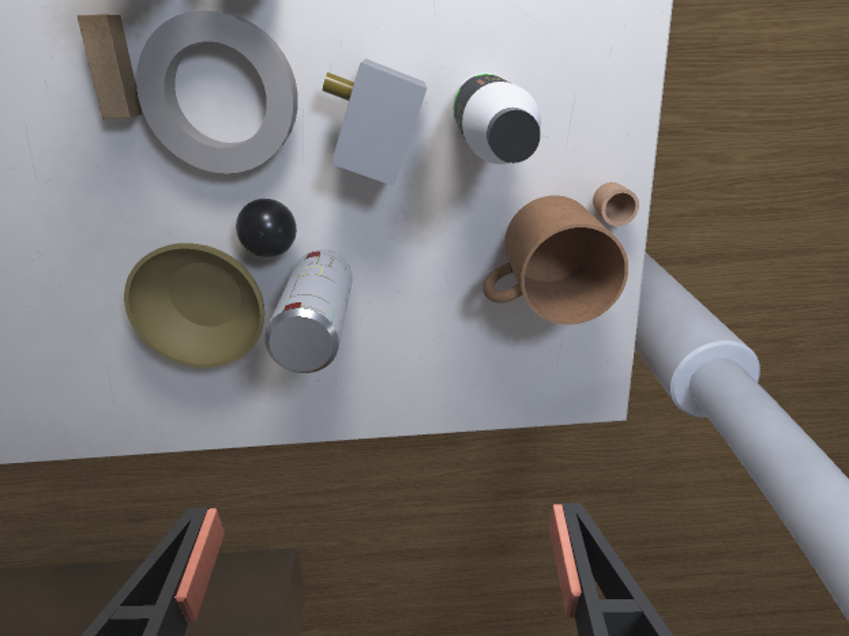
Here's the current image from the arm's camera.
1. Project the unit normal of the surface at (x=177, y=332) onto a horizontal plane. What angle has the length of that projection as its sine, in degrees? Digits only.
43
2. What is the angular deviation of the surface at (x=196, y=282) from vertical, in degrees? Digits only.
90
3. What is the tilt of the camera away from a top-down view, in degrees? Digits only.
26
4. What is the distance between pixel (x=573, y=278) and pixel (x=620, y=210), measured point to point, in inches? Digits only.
2.9
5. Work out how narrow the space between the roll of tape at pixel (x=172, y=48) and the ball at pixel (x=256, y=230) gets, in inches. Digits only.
1.0
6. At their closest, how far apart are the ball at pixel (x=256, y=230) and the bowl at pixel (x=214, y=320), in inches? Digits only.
0.5
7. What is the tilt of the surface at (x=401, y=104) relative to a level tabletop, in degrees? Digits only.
0
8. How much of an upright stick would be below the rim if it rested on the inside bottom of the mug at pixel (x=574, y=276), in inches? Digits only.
3.4
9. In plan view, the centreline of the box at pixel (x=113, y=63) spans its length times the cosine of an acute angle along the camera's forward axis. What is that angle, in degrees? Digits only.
2
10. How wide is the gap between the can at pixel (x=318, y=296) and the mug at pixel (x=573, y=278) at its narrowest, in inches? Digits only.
4.5
